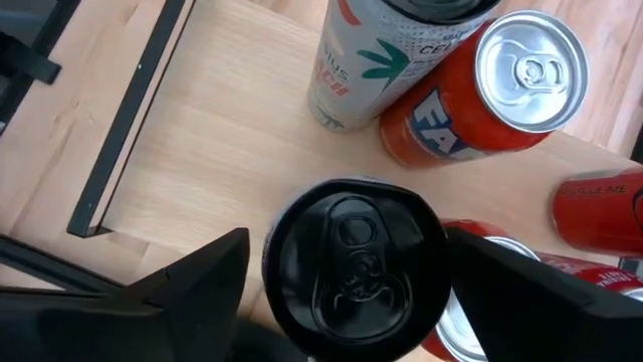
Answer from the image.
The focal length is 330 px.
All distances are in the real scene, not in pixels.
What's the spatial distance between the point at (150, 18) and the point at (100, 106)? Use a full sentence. The point at (100, 106) lies at a distance from the point at (150, 18) of about 11.7 centimeters.
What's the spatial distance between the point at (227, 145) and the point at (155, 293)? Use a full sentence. The point at (155, 293) lies at a distance from the point at (227, 145) of about 18.7 centimeters.
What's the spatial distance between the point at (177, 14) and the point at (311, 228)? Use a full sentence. The point at (311, 228) lies at a distance from the point at (177, 14) of about 19.1 centimeters.
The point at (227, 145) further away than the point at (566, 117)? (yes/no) Yes.
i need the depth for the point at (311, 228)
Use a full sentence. The point at (311, 228) has a depth from the camera of 9.3 centimeters.
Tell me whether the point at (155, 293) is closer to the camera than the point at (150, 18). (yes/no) Yes.
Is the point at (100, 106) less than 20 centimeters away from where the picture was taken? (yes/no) No.
